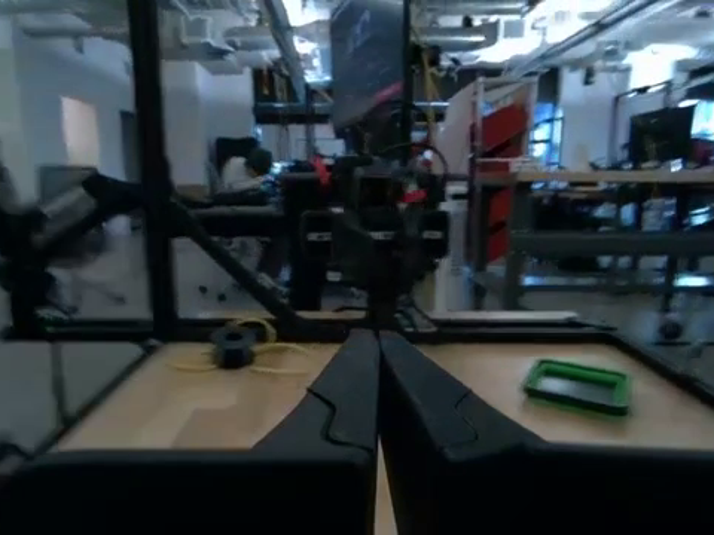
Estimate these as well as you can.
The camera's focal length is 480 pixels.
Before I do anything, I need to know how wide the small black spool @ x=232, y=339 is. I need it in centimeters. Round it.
5 cm

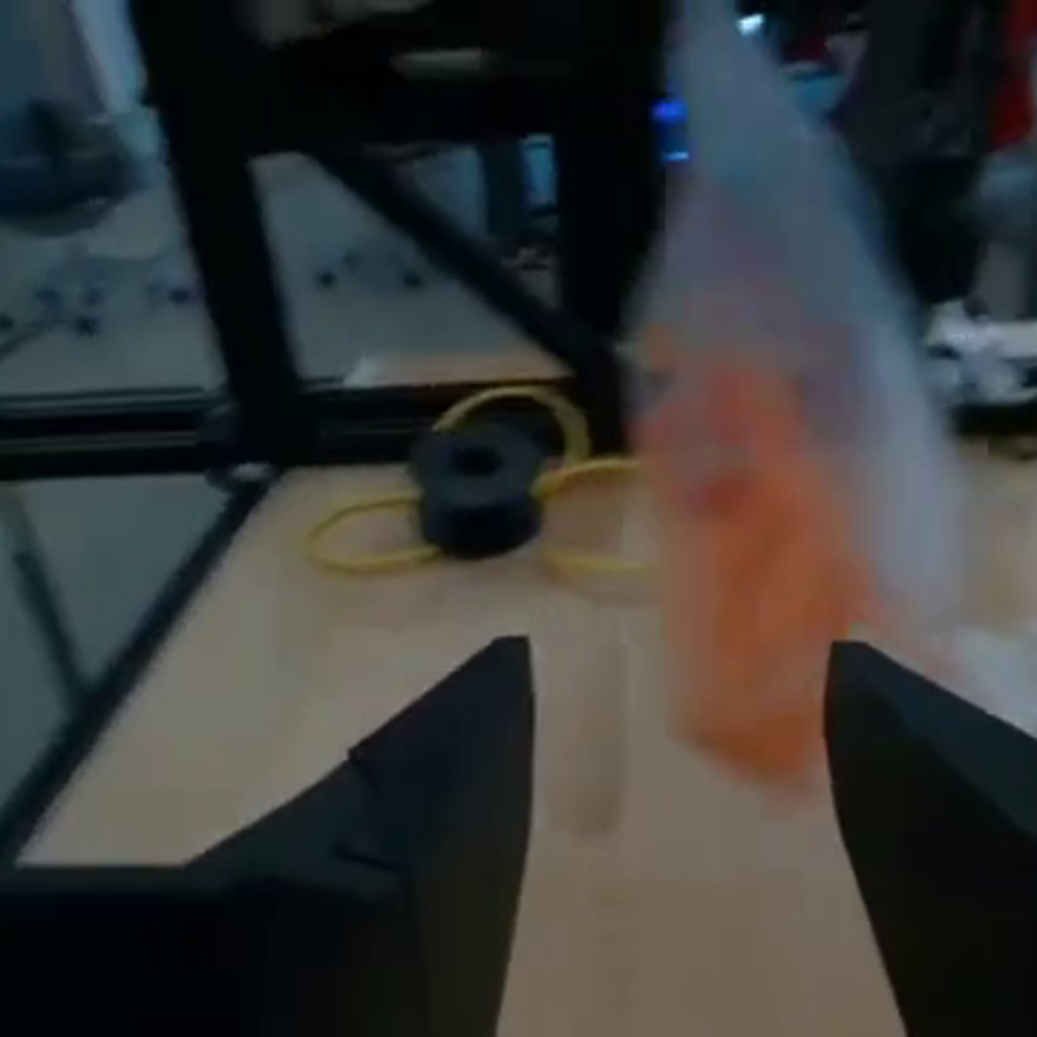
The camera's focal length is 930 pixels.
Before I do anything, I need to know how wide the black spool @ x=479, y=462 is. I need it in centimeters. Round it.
5 cm

